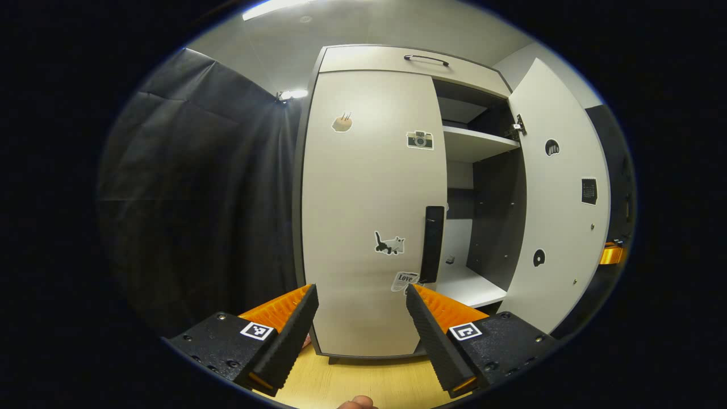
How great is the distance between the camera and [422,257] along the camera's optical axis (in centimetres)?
26.7

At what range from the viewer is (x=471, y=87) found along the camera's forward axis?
0.966ft

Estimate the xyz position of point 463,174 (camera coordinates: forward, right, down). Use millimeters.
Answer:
(544, 340, -126)

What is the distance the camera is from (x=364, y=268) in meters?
0.300

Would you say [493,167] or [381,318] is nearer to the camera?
[381,318]

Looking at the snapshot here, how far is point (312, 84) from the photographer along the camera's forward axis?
29.4cm

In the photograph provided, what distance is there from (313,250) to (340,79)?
1.305ft

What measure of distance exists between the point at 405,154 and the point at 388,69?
242 mm

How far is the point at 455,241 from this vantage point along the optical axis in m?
0.560

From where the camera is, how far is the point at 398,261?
298 mm

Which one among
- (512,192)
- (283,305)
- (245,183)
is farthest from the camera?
(245,183)

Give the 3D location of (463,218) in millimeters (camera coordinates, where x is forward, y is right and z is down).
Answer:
(553, 343, 48)

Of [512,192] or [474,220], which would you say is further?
[474,220]

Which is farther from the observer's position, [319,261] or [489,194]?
[489,194]

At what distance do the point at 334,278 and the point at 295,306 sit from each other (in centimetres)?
21.0

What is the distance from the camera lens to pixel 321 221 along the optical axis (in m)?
0.300

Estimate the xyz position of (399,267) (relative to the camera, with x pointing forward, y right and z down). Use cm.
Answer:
(29.9, 6.4, 12.1)

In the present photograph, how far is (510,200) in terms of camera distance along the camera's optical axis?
0.361m

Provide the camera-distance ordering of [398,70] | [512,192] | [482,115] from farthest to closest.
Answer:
1. [482,115]
2. [512,192]
3. [398,70]

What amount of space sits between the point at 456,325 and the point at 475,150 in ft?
1.530

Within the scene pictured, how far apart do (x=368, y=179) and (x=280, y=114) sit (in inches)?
39.90

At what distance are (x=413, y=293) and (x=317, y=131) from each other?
0.315 metres

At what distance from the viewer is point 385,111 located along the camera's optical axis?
11.51 inches
